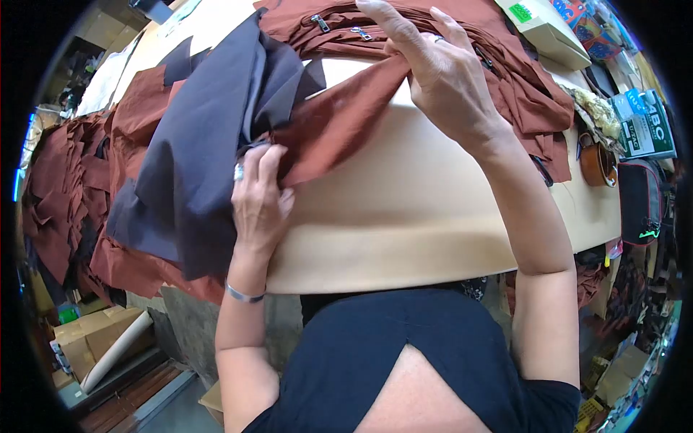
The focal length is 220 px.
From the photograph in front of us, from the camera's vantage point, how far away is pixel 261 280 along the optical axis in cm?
24.3

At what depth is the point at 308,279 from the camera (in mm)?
297

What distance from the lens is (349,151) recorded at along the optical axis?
198 millimetres

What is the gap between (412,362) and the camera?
181mm

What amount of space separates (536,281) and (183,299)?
1999 mm

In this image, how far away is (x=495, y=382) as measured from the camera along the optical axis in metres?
0.133

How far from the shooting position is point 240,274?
22.9 centimetres

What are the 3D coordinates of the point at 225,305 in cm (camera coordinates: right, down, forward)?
(-17.0, 10.3, 24.2)

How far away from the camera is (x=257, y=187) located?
0.197 metres

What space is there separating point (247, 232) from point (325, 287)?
0.428 feet

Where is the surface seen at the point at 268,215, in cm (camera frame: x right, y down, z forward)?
(-8.9, -1.2, 21.5)

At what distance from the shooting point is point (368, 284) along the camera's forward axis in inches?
11.28

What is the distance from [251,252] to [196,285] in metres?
0.183

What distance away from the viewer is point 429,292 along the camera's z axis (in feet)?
0.919

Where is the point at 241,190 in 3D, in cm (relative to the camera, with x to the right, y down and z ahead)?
(-11.4, -3.7, 20.0)
